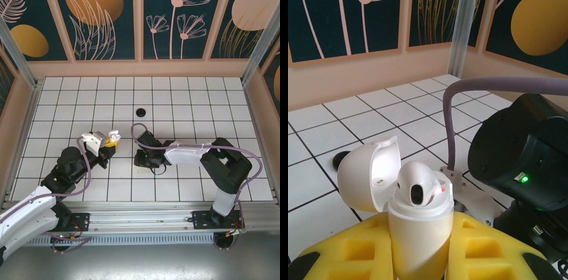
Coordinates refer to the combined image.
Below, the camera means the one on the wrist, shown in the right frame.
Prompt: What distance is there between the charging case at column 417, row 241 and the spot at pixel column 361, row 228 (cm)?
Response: approximately 2.0 centimeters

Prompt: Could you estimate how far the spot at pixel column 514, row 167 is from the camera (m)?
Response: approximately 0.143 meters

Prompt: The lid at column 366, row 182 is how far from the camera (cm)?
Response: approximately 6.9 centimeters

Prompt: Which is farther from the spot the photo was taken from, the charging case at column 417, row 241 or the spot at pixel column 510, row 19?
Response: the spot at pixel column 510, row 19

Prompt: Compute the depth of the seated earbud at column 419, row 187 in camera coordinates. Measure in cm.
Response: approximately 6.8 centimeters

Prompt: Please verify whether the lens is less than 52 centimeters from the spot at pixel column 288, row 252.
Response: yes

